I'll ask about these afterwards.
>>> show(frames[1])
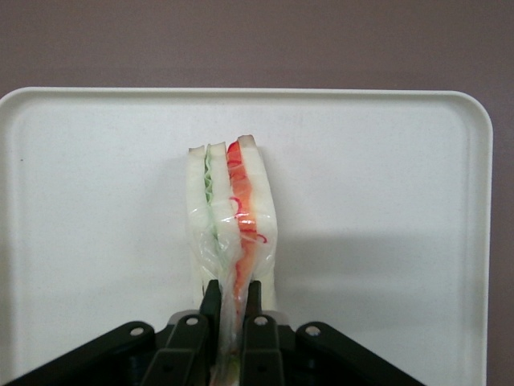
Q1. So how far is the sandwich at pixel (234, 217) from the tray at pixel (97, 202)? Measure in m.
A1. It comes to 0.136 m.

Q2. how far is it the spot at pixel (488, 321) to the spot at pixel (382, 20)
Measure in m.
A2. My estimate is 0.259 m.

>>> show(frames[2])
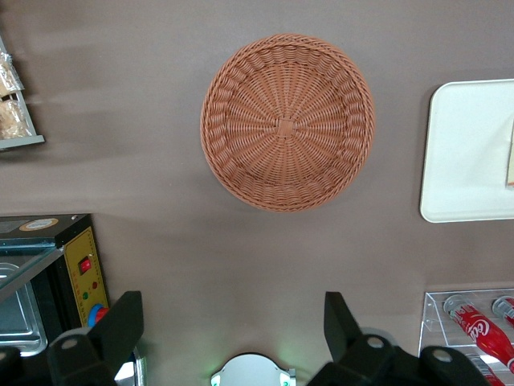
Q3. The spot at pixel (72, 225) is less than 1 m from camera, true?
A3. yes

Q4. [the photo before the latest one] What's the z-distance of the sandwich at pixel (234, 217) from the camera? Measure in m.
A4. The camera is 0.169 m from the sandwich at pixel (234, 217).

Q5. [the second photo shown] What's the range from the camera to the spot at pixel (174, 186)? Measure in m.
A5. Close to 0.613 m.

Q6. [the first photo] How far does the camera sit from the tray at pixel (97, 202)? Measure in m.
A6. Looks like 0.243 m.

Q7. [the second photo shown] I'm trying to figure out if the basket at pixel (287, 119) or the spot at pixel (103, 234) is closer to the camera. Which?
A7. Should be the basket at pixel (287, 119).

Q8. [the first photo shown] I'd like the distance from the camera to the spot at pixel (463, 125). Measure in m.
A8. It's 0.249 m away.

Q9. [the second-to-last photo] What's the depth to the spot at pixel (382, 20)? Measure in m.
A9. It's about 0.244 m away.

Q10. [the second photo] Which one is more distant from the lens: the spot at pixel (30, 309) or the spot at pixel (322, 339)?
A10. Farther: the spot at pixel (322, 339)

